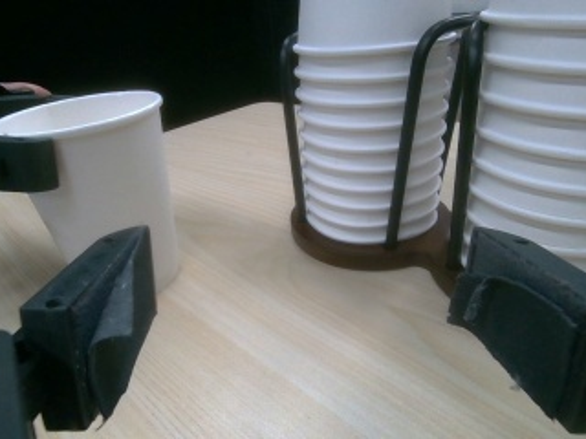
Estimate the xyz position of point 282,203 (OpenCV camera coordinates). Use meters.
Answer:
(-0.009, -0.013, 0.329)

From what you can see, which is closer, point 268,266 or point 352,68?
point 352,68

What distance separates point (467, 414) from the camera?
0.157 metres

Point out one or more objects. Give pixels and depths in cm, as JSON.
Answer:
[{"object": "cup", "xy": [110, 172], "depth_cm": 19.2}]

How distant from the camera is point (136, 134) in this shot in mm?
195

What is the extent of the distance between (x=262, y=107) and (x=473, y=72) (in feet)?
1.598

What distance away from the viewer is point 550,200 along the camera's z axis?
16.4cm

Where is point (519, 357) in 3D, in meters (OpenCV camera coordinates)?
(0.041, 0.025, 0.074)

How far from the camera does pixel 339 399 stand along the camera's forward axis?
6.55 inches

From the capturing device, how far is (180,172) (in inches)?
16.14

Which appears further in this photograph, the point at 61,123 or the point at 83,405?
the point at 61,123

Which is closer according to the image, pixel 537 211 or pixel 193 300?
pixel 537 211

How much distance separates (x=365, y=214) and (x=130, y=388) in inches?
5.92

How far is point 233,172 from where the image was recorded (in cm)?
39.7

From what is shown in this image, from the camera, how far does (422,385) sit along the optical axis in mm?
170

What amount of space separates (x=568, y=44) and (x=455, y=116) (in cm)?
10.2

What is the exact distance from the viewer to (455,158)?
385 mm

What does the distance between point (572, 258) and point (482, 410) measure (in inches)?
2.88
